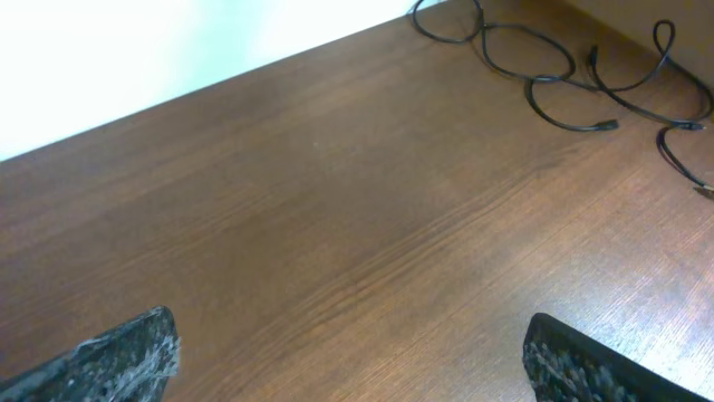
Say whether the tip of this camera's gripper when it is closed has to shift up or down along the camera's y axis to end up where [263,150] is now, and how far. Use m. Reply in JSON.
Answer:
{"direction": "up", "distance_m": 0.107}

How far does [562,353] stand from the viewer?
0.080m

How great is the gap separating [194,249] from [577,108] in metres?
0.637

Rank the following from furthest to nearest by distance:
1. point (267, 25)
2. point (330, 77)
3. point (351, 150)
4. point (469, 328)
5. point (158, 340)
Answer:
point (330, 77)
point (267, 25)
point (351, 150)
point (469, 328)
point (158, 340)

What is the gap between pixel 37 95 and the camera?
0.442 m

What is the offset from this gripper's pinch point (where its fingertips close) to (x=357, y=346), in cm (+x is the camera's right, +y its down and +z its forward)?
(0.1, 11.9, 28.6)

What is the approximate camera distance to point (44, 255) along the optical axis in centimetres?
40.8

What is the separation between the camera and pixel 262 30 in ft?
1.857

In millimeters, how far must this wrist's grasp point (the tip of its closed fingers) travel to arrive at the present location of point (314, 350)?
309

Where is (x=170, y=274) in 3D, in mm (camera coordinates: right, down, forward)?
(-212, 82, 407)

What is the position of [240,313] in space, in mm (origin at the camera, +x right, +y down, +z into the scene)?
(-127, 120, 390)

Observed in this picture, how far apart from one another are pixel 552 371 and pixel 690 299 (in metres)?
0.514

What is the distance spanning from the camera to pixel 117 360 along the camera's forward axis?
7.0 centimetres

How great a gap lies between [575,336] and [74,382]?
9.7 cm

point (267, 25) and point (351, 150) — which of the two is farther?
point (267, 25)

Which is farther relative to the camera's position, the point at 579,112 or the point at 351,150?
the point at 579,112

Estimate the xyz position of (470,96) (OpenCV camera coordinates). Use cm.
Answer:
(19.0, -17.8, 61.2)

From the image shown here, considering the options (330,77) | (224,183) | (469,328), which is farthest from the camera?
(330,77)

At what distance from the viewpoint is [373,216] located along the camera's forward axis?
469 mm

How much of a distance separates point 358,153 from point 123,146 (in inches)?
12.91

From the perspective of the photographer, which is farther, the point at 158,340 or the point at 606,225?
the point at 606,225

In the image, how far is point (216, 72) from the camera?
0.569m

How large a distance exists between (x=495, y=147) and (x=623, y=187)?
0.192 m

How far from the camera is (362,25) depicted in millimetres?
681

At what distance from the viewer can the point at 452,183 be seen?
0.507 metres

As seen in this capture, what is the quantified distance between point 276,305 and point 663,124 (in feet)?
2.272

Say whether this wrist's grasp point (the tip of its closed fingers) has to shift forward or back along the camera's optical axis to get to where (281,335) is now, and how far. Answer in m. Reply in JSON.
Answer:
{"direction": "forward", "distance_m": 0.286}
